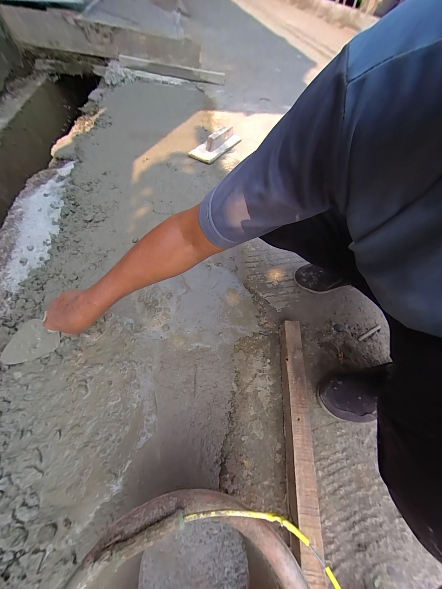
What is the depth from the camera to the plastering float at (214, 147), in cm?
102.3
